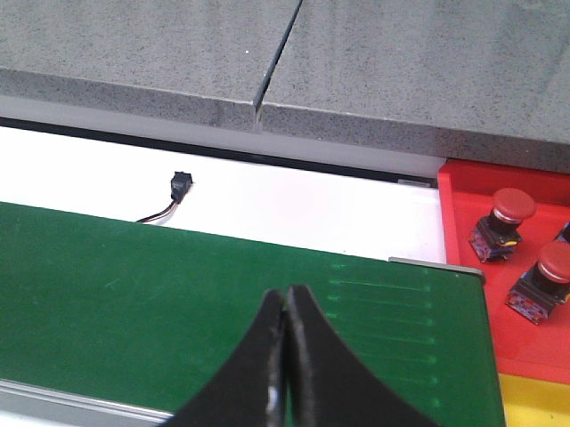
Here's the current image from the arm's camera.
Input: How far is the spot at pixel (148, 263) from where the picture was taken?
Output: 35.9 centimetres
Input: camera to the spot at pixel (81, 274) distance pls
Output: 35.1 centimetres
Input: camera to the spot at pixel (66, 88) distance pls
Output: 51.6 centimetres
